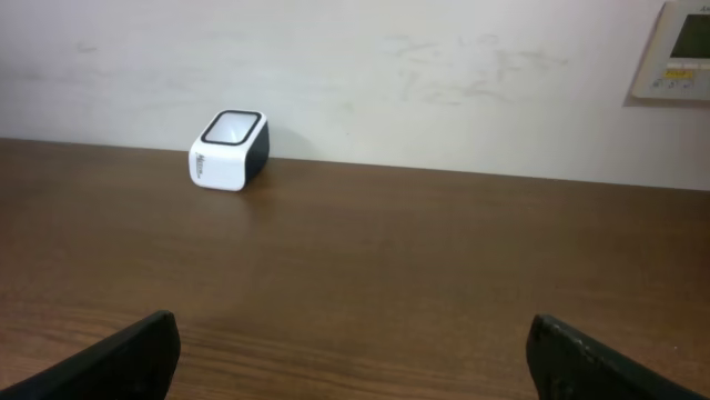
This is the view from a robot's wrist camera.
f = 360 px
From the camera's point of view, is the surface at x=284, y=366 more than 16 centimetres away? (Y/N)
Y
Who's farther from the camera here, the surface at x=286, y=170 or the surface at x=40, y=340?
the surface at x=286, y=170
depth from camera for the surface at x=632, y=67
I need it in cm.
51.4 centimetres
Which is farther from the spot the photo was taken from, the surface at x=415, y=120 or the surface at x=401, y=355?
the surface at x=415, y=120
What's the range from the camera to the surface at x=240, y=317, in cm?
32.2 centimetres
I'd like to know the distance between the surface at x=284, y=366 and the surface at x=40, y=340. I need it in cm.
20.5 centimetres
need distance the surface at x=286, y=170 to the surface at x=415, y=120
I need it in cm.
22.9 centimetres
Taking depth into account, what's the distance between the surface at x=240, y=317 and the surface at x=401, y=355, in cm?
14.5 centimetres
